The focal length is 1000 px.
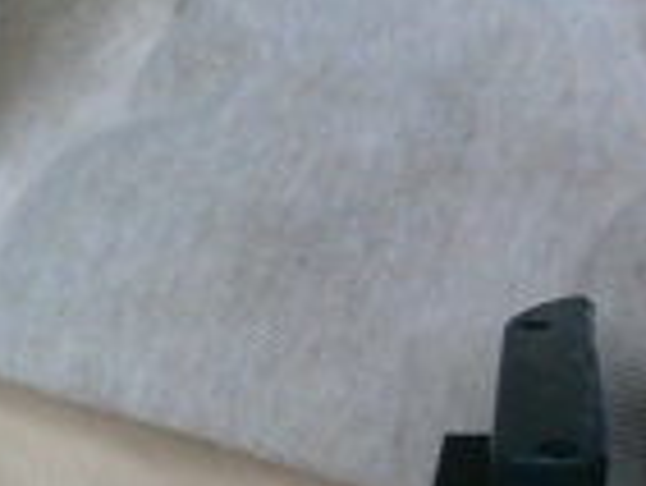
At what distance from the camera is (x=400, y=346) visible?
0.340ft

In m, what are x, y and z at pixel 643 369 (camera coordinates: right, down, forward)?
(0.032, 0.012, 0.096)

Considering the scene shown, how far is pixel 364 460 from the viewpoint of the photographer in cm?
10.3

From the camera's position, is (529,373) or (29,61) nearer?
(529,373)

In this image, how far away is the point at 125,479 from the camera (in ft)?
0.389

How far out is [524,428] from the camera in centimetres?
7.5

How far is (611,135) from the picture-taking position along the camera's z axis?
0.414 ft

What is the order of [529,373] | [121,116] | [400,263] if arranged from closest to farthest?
[529,373]
[400,263]
[121,116]

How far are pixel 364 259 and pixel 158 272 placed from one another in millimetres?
22

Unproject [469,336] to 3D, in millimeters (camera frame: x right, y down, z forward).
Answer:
(15, 10, 102)

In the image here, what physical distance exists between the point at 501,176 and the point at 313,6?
0.031 meters

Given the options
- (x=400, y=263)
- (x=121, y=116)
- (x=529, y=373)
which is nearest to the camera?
(x=529, y=373)

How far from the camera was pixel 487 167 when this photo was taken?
121 millimetres

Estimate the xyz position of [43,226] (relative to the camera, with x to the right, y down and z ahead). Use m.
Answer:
(-0.029, -0.001, 0.120)

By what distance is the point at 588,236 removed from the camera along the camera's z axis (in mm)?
108

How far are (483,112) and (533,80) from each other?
0.039 feet

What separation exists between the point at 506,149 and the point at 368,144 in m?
0.019

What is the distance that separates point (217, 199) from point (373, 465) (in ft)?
0.110

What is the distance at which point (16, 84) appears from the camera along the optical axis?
13.3cm

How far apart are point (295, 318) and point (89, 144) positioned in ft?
0.114

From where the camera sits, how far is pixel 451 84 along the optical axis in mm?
121

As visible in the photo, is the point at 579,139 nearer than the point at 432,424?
No

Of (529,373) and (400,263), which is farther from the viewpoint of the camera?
(400,263)
